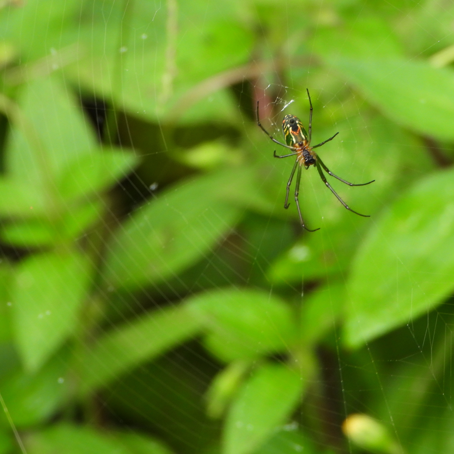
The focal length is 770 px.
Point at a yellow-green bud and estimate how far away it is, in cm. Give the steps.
Pixel: (369, 434)
Opposite edges: (345, 419), (397, 452)
Size in the image = sqrt((397 - 345)**2 + (452 - 419)**2) = 62 px
Physical size ~ 1.4 cm
Distance from the camera = focal length * physical size / size in the image = 770 * 1.4 / 62 = 17.4 cm
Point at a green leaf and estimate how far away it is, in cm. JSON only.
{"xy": [428, 247], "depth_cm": 17.5}
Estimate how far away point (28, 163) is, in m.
0.215
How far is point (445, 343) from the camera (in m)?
0.193
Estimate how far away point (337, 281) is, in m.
0.195
